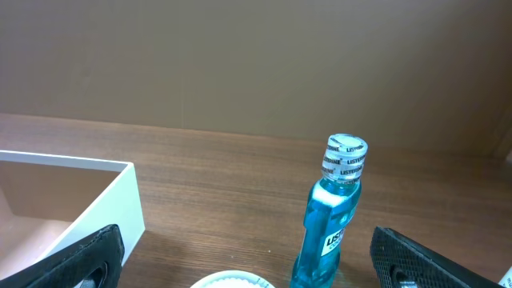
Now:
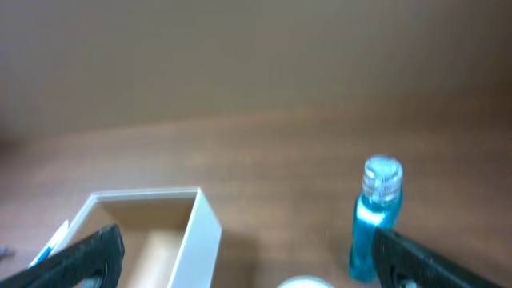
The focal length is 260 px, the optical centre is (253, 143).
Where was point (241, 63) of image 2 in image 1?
[211, 76]
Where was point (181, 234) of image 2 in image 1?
hidden
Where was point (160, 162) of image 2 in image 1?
[92, 154]
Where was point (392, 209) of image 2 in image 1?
[353, 193]
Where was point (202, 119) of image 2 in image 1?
[155, 126]
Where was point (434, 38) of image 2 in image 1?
[388, 95]
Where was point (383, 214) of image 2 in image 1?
[343, 197]
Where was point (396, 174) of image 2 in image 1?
[361, 146]
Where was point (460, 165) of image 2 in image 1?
[406, 206]
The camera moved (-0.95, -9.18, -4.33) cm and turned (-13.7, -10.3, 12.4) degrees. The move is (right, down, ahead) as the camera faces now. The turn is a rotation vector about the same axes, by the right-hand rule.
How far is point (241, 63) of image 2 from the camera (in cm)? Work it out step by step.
In image 1: (211, 76)
Lens distortion: small
Without the rotation = (211, 76) rotated by (13.7, 10.3, -12.4) degrees = (235, 13)
Shift in y = 13 - 63 = -50 px
Pixels from centre = 13 - 143 = -130 px
Depth = (focal length * move down - pixels from centre * move ahead) / shift = (260 * (-9.18) - (-130) * (-4.33)) / (-50) = (-2386.8 - 562.9) / (-50) = -2949.7 / (-50) = 59.0 cm
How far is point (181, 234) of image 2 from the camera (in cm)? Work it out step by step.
In image 1: hidden, so can't triangulate
Estimated depth ~ 42.9 cm
